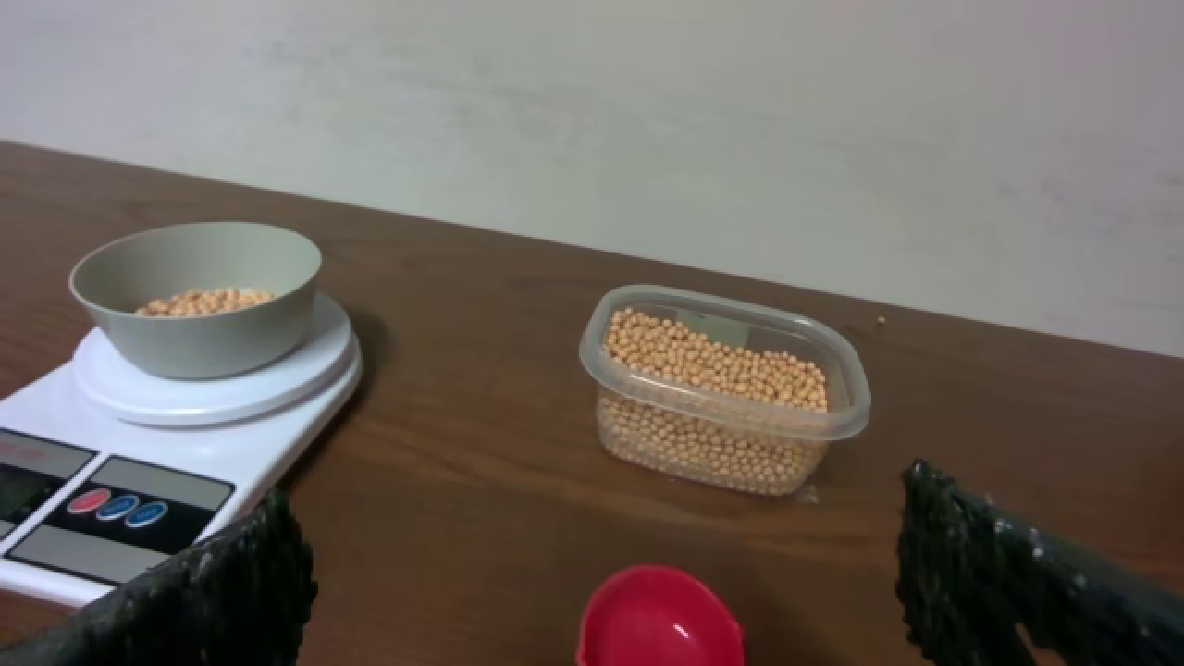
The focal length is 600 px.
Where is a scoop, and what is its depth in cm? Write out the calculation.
Pixel: (655, 622)
Endpoints: (583, 615), (729, 615)
Span in the image = 729 - 583 = 146 px
Real span ≈ 5.8 cm
Depth = focal length × real span / span in the image = 600 × 5.8 / 146 = 23.8 cm
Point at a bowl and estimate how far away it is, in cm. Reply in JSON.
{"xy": [204, 256], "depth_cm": 37.0}
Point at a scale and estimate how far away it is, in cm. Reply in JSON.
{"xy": [145, 456], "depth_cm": 28.7}
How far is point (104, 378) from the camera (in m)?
0.310
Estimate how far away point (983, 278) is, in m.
0.577
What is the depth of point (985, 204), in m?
0.546
